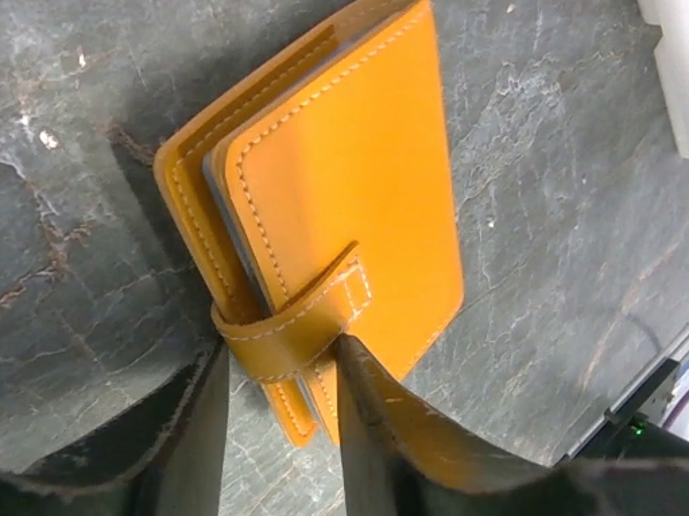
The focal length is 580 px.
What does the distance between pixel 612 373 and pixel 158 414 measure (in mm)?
400

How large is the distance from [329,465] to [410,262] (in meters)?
0.089

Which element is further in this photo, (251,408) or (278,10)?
(251,408)

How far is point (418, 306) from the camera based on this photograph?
0.172m

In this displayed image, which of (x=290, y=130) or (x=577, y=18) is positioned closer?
(x=290, y=130)

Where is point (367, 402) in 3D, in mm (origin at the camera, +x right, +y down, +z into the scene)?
(4, 24, 99)

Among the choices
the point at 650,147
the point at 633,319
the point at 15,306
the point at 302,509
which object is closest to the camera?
the point at 15,306

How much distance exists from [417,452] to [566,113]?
0.197 metres

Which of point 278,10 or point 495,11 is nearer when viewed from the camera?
point 278,10

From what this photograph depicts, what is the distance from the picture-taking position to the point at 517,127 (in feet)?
0.708

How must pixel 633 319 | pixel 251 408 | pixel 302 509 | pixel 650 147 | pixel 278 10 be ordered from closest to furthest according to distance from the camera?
pixel 278 10 → pixel 251 408 → pixel 302 509 → pixel 650 147 → pixel 633 319

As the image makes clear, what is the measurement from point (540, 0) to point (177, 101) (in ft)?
0.450

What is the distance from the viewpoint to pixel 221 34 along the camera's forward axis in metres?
0.120

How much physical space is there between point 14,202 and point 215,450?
0.058m

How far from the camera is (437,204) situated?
0.163 m

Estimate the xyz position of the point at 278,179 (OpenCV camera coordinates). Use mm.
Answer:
(-13, -16, 116)

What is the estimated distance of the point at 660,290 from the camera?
1.406 ft

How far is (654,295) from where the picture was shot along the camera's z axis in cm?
42.5

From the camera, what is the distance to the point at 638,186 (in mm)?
324

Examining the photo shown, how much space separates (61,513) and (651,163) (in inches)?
13.67

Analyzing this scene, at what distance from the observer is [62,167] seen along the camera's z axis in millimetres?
106

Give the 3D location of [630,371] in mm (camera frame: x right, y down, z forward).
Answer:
(212, 85, 453)

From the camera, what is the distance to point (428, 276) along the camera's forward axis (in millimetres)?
172
